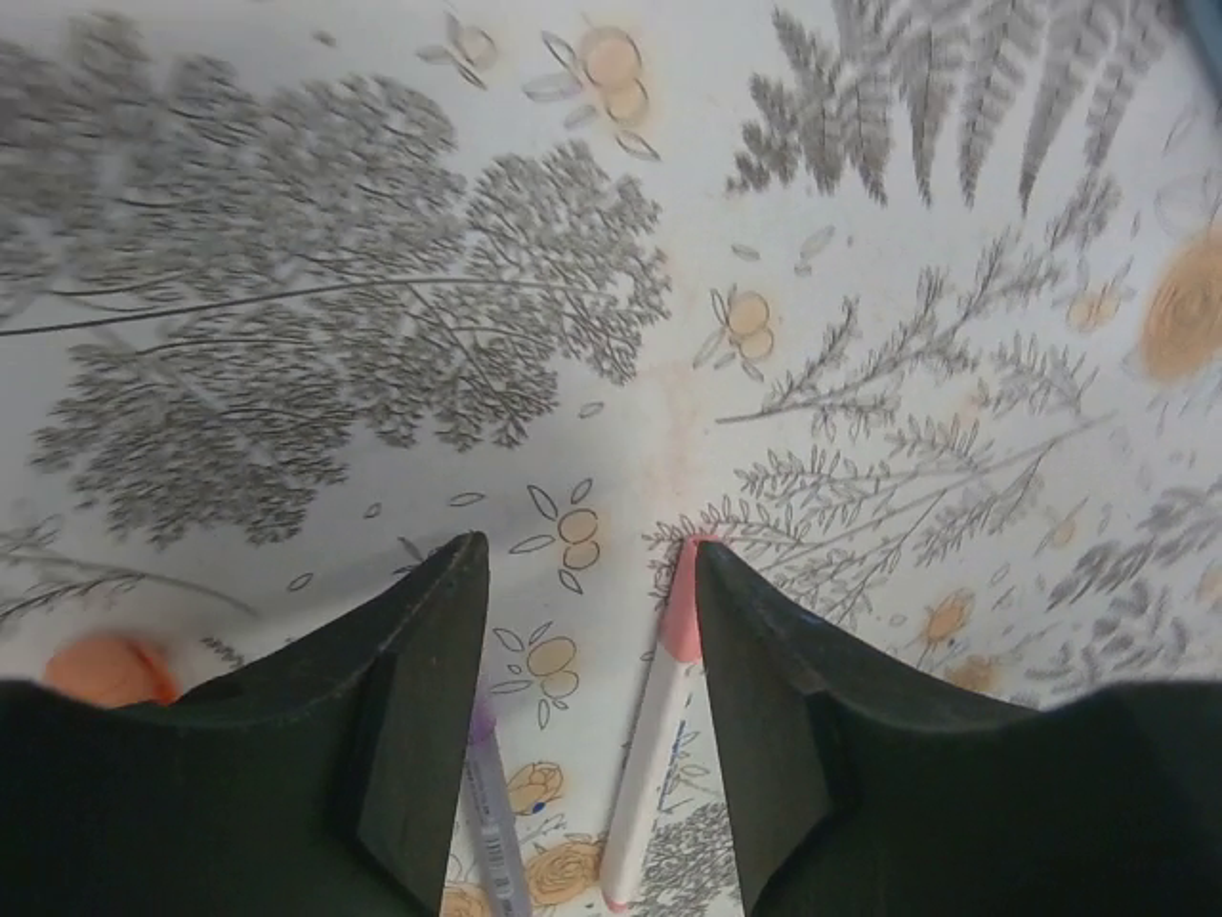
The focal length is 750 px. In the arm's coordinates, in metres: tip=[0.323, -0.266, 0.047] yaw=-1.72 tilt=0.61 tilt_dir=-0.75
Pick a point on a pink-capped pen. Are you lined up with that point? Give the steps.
Pink-capped pen: at (676, 658)
Where the gripper would land if lowered straight down: (552, 509)
Gap right in the image ≈ 0.032 m
Gap up in the image ≈ -0.047 m
Image right, in the arm's axes = (cos(yaw), sin(yaw)) = (cos(-1.72), sin(-1.72)) = (-0.149, -0.989)
Image up, in the arm's axes = (-sin(yaw), cos(yaw)) = (0.989, -0.149)
Move = gap right · image right + gap up · image up = 0.032 · (-0.149, -0.989) + (-0.047) · (0.989, -0.149) = (-0.051, -0.025) m
Goal = tip + move = (0.323, -0.266) + (-0.051, -0.025) = (0.272, -0.291) m
Distance to move = √((-0.051)² + (-0.025)²) = 0.057 m
Lined up (within 0.02 m)? 0.057 ≥ 0.02, so no
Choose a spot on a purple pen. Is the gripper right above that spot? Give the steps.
Purple pen: at (482, 768)
Where the gripper would land if lowered straight down: (552, 509)
Gap right in the image ≈ -0.020 m
Gap up in the image ≈ -0.066 m
Image right, in the arm's axes = (cos(yaw), sin(yaw)) = (cos(-1.72), sin(-1.72)) = (-0.149, -0.989)
Image up, in the arm's axes = (-sin(yaw), cos(yaw)) = (0.989, -0.149)
Move = gap right · image right + gap up · image up = -0.020 · (-0.149, -0.989) + (-0.066) · (0.989, -0.149) = (-0.062, 0.030) m
Goal = tip + move = (0.323, -0.266) + (-0.062, 0.030) = (0.261, -0.236) m
Distance to move = √((-0.062)² + 0.030²) = 0.069 m
Lined up (within 0.02 m)? 0.069 ≥ 0.02, so no
